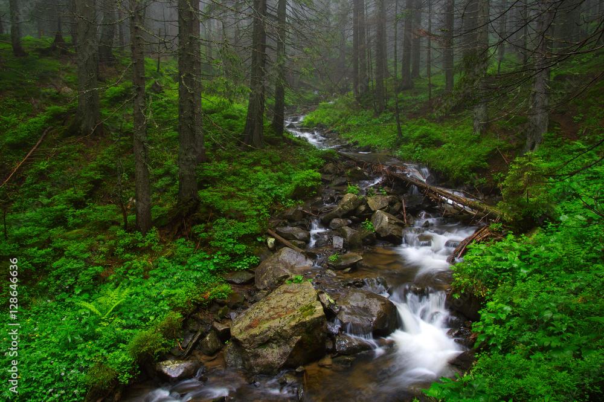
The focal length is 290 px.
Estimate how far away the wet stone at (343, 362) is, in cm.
489.5
